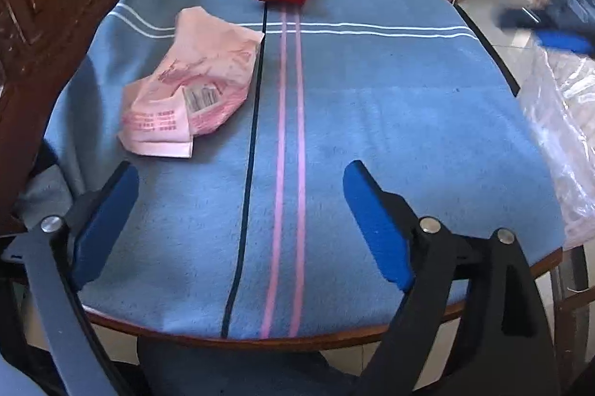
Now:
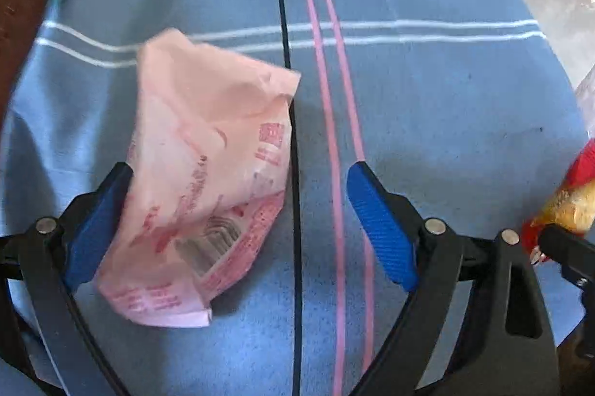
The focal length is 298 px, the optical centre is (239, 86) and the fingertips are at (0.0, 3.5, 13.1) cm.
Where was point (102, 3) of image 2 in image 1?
[152, 1]
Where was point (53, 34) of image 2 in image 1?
[120, 10]
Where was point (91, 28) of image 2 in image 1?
[143, 14]
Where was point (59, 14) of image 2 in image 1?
[125, 0]
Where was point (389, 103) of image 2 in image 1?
[324, 62]
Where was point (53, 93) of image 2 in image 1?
[114, 42]
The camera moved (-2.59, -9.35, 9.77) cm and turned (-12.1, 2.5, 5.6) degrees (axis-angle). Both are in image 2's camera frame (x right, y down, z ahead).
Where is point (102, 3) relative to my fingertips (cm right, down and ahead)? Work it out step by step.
Same point in image 1: (152, 1)
Lens distortion: significant, but it mostly cancels in the depth
With the camera's turn undone = (152, 1) rotated by (12.1, -2.5, -5.6) degrees = (117, -64)
Shift in y = -64 - 3 = -67 px
Pixels from centre = -64 - 86 = -150 px
Depth = (focal length * move down - pixels from centre * move ahead) / shift = (298 * (-9.35) - (-150) * 9.77) / (-67) = (-2786.3 - (-1465.5)) / (-67) = -1320.8 / (-67) = 19.7 cm
Right of the camera ≈ -10.2 cm
Down from the camera ≈ -6.2 cm
Offset = (right, down, depth) - fingertips = (-10.2, -6.2, 19.7) - (0.0, 3.5, 13.1) = (-10.2, -9.7, 6.6) cm
Between the fingers? no
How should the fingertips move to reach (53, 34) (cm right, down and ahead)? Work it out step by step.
Same point in image 1: (120, 10)
Lens distortion: significant, but it mostly cancels in the depth
With the camera's turn undone = (120, 10) rotated by (12.1, -2.5, -5.6) degrees = (84, -50)
Shift in y = -50 - 34 = -84 px
Pixels from centre = -50 - 86 = -136 px
Depth = (focal length * move down - pixels from centre * move ahead) / shift = (298 * (-9.35) - (-136) * 9.77) / (-84) = (-2786.3 - (-1328.72)) / (-84) = -1457.58 / (-84) = 17.4 cm
Right of the camera ≈ -12.9 cm
Down from the camera ≈ -3.6 cm
Offset = (right, down, depth) - fingertips = (-12.9, -3.6, 17.4) - (0.0, 3.5, 13.1) = (-12.9, -7.1, 4.3) cm
Between the fingers? no
